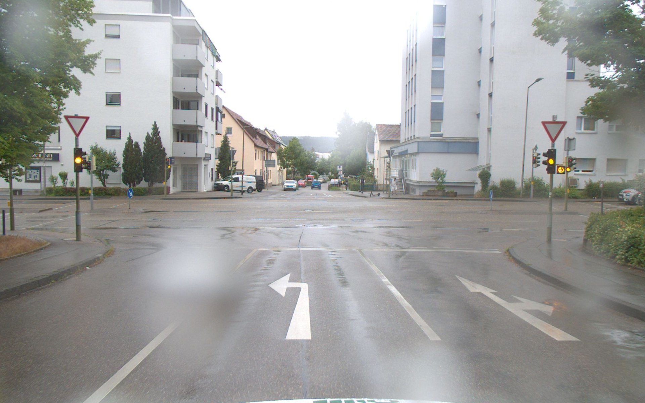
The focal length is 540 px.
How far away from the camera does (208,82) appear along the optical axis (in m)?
55.0

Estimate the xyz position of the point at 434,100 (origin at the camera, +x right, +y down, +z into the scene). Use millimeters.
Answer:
(9763, -8570, 49771)

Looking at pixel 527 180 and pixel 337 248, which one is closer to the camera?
pixel 337 248

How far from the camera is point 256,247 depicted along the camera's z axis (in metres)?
16.3

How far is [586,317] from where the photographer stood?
6.98 metres

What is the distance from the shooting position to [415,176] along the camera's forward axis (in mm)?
53120

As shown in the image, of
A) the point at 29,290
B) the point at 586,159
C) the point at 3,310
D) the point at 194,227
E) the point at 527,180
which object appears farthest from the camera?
the point at 586,159

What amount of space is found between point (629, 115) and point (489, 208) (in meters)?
17.7

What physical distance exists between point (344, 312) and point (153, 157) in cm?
4180

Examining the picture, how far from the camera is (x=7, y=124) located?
47.9 feet

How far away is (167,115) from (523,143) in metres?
30.2

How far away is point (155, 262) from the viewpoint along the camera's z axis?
12.7m

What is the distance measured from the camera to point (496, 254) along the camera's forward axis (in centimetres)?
1429

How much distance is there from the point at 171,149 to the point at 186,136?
4.96m

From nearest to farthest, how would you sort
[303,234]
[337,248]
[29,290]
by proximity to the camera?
1. [29,290]
2. [337,248]
3. [303,234]

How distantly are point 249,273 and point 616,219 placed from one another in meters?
9.27

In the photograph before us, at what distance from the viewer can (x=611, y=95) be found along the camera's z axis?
15.1 meters

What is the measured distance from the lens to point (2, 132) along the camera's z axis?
14443 millimetres

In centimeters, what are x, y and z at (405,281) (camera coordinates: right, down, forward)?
(140, 142, 975)

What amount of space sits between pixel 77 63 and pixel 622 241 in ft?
54.1

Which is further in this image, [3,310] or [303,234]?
[303,234]

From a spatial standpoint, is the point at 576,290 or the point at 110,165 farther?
the point at 110,165

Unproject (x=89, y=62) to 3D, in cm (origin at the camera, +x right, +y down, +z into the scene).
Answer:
(-781, -423, 1781)
